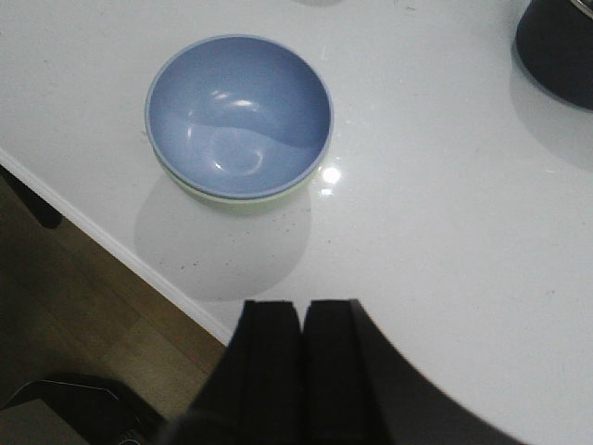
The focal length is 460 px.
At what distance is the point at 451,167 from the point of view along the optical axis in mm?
410

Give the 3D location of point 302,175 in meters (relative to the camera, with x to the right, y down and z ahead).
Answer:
(0.006, -0.025, 0.316)

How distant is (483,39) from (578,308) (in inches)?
11.54

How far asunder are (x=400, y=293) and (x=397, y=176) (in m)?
0.107

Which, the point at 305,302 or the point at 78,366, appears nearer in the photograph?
the point at 305,302

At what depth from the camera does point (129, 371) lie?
100.9 centimetres

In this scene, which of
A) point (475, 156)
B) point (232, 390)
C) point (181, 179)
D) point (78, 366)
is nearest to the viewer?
point (232, 390)

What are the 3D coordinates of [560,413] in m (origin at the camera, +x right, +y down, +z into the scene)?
(0.185, 0.140, 0.319)

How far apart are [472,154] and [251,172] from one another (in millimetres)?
203

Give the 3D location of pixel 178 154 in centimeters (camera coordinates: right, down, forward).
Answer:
(-8.8, -4.4, 35.1)

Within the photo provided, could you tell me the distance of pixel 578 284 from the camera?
365 mm

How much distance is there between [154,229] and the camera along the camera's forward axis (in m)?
0.363

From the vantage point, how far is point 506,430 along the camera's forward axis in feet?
1.022

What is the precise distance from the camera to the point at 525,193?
40.3cm

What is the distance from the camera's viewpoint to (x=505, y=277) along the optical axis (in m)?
0.364

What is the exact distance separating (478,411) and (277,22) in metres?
0.402

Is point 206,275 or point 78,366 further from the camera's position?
point 78,366

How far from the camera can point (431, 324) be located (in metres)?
0.342

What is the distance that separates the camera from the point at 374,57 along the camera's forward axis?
468mm

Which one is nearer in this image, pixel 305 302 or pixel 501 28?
pixel 305 302

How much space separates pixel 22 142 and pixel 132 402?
2.489 ft

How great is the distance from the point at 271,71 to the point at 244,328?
304 mm

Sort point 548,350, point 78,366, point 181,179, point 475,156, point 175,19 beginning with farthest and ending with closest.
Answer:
point 78,366 → point 175,19 → point 475,156 → point 548,350 → point 181,179
